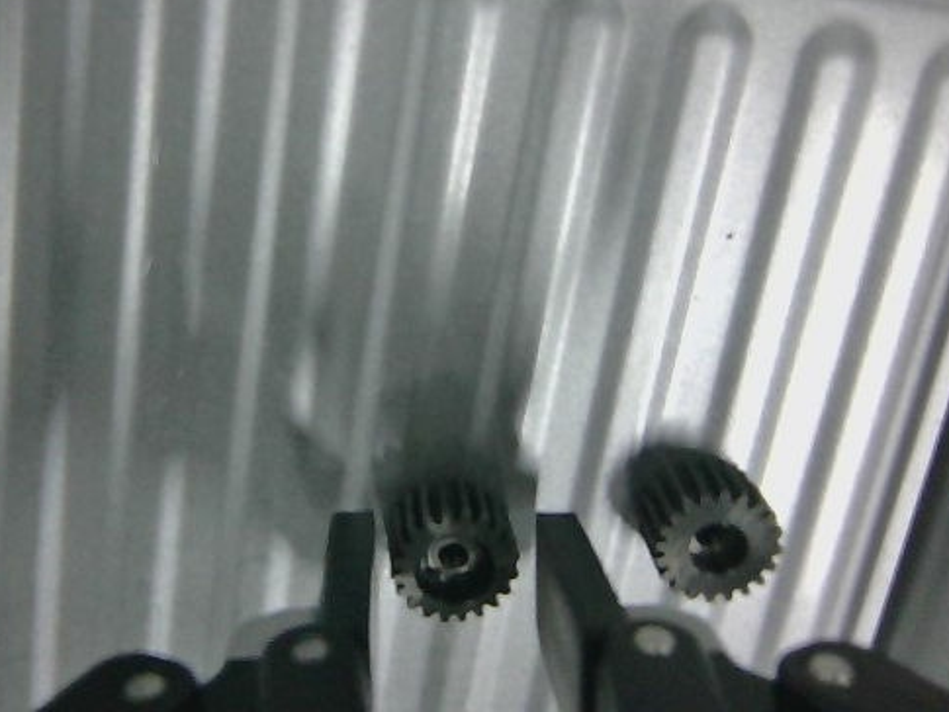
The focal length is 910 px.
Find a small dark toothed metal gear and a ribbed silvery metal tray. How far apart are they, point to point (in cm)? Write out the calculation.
Small dark toothed metal gear: pixel (707, 525), depth ≈ 15.4 cm
Ribbed silvery metal tray: pixel (269, 116), depth ≈ 14.2 cm
Difference in the image plane ≈ 9.9 cm
Depth difference = 15.4 - 14.2 = 1.2 cm
Distance = √(difference in the image plane² + depth difference²) = √(9.9² + 1.2²) = 10.0 cm
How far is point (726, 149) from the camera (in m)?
0.15
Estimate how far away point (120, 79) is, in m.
0.14
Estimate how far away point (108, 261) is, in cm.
14.7
